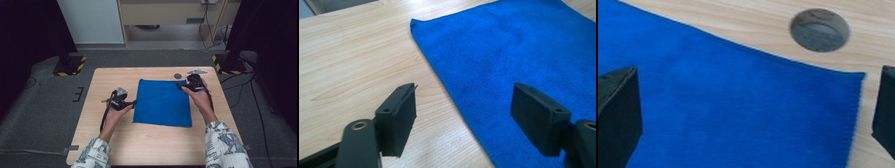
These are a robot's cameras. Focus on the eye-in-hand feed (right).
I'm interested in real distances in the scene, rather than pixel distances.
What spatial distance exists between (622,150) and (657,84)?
0.152 meters

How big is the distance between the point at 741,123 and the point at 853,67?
98 millimetres

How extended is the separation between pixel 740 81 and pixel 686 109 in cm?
4.5

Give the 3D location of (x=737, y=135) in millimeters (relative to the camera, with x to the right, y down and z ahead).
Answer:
(-6, 34, 204)

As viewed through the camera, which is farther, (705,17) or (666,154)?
(705,17)

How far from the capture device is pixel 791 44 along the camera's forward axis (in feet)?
0.812

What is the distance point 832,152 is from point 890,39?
4.45 inches

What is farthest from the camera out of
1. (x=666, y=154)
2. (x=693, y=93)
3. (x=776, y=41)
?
(x=776, y=41)

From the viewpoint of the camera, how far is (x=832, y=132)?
0.670 ft

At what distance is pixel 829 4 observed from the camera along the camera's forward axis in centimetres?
27.1

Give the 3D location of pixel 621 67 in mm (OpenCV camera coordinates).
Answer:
(-101, -13, 238)

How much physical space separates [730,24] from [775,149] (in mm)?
118

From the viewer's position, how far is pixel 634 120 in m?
0.088

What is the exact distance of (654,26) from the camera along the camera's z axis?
0.259 metres

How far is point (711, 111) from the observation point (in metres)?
0.214

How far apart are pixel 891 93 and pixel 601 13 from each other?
0.860 ft

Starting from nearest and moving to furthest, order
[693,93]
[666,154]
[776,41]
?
1. [666,154]
2. [693,93]
3. [776,41]

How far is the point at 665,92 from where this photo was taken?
0.223 metres

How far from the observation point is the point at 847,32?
253 millimetres

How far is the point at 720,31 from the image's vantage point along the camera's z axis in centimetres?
25.8

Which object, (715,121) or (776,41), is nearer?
(715,121)

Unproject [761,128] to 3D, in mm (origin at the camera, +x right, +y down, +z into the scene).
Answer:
(9, 29, 206)
